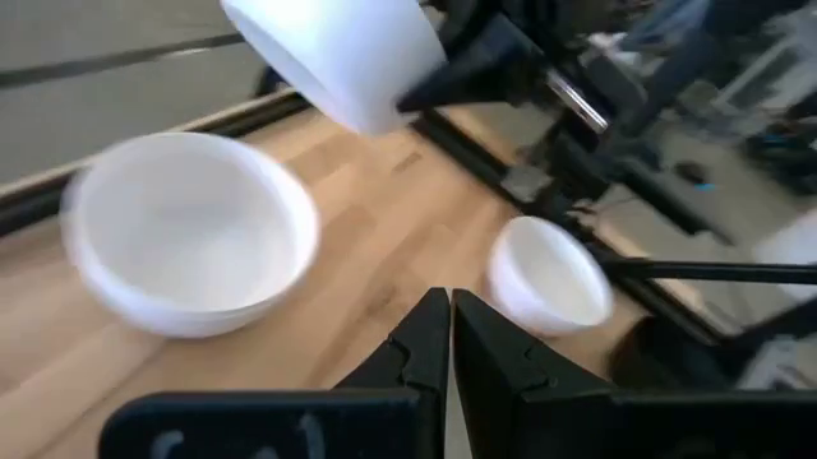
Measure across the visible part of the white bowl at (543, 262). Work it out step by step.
Physical size ~ 15.1 cm
Edges: (497, 242), (599, 323)
Size in the image = sqrt((599 - 497)**2 + (323 - 242)**2) = 130 px
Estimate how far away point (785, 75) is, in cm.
354.0
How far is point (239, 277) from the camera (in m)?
0.344
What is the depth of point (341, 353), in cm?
35.8
